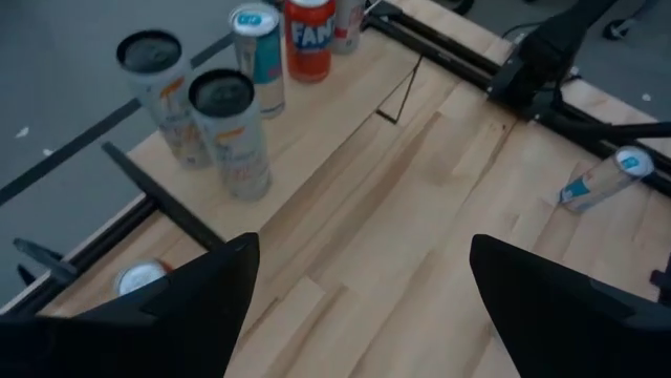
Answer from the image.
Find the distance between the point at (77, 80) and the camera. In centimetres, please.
168.3 centimetres

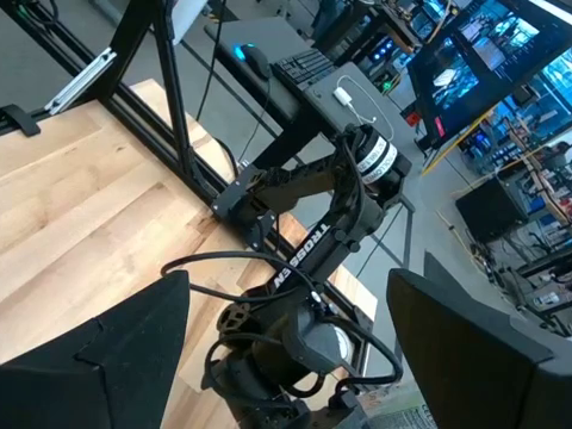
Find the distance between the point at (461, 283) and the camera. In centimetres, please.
363.7 centimetres

